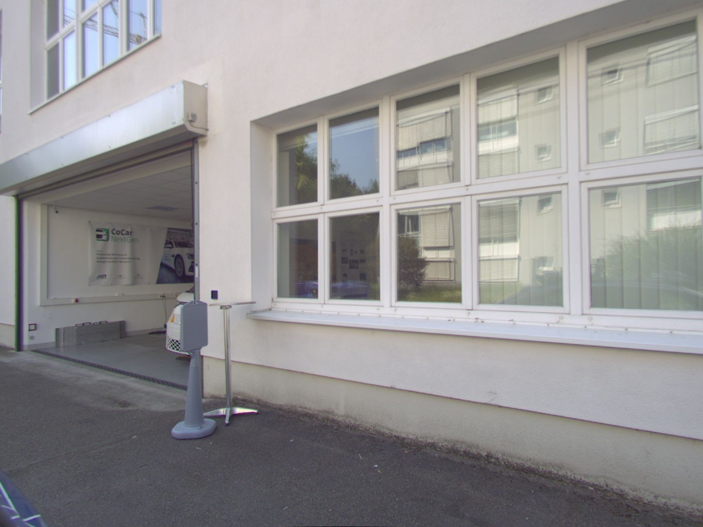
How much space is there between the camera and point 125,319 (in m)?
10.8

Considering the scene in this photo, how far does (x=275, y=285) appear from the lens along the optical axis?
5.06 m

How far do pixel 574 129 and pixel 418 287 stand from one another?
5623 millimetres

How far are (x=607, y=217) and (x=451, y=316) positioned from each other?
1397mm

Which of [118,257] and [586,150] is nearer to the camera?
[586,150]

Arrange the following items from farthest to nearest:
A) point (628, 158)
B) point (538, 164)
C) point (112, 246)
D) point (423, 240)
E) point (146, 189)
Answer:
point (112, 246) > point (423, 240) > point (146, 189) > point (538, 164) > point (628, 158)

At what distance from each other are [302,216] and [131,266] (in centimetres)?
799

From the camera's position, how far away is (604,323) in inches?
122

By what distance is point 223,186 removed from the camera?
16.6 ft

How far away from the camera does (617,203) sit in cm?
337

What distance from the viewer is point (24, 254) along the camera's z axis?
9137mm

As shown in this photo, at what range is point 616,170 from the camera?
121 inches

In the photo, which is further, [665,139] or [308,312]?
[308,312]

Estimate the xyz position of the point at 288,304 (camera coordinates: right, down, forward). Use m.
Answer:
(-0.72, 0.45, 4.94)

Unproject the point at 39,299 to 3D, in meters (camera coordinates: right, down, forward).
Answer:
(-6.68, 0.75, 9.24)

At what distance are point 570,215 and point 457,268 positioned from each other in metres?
0.96

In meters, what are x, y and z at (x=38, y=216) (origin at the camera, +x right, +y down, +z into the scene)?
(-6.74, -0.98, 9.31)

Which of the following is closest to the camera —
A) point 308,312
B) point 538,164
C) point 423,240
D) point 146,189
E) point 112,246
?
point 538,164

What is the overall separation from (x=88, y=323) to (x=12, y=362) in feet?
6.80

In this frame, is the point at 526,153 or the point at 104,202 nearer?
the point at 526,153

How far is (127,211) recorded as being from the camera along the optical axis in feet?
34.2

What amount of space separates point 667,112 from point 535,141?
0.89 m

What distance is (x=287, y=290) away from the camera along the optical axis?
210 inches
